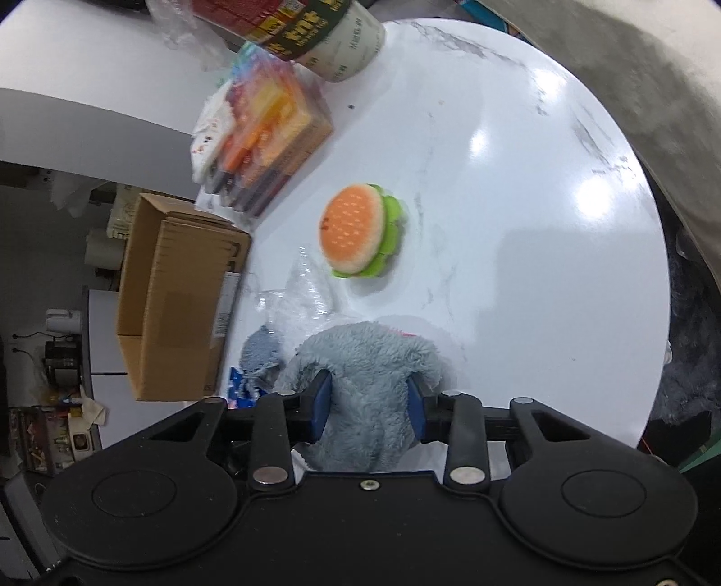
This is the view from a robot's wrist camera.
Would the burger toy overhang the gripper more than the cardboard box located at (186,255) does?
No
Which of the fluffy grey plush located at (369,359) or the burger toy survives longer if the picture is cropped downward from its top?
The fluffy grey plush
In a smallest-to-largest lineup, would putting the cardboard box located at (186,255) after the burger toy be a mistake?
No
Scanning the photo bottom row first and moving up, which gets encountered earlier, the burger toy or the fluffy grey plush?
The fluffy grey plush
